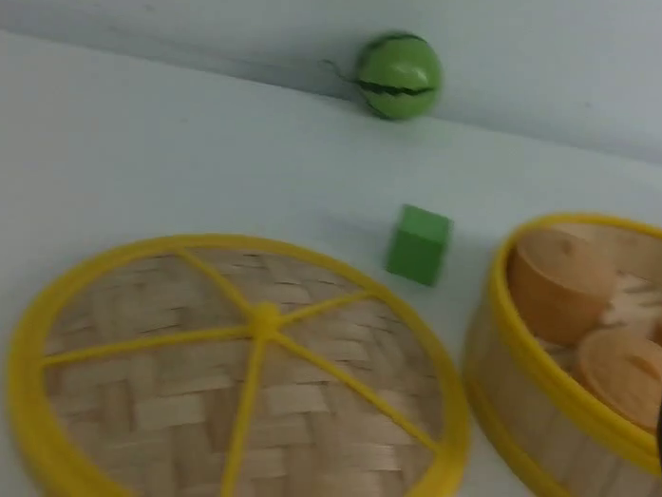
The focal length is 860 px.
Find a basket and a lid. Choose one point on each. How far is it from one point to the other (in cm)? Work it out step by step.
Basket: pixel (531, 402), depth ~ 41.1 cm
Lid: pixel (236, 373), depth ~ 38.5 cm
Gap in the image plane ~ 13.8 cm
Depth gap = 41.1 - 38.5 = 2.6 cm
Distance = sqrt(gap in the image plane**2 + depth gap**2) = sqrt(13.8**2 + 2.6**2) = 14.0 cm
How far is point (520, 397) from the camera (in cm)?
41.7
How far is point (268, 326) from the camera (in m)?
0.41
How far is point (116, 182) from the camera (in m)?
0.54
